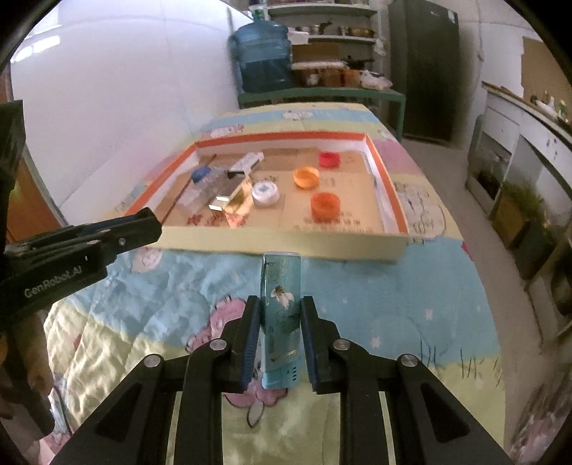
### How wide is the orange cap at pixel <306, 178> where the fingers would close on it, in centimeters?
3.0 centimeters

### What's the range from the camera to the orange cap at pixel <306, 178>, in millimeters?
250 millimeters

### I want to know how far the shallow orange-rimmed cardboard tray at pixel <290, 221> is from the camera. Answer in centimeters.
21.6 centimeters

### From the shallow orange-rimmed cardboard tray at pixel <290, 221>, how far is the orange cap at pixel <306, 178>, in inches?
2.7 inches

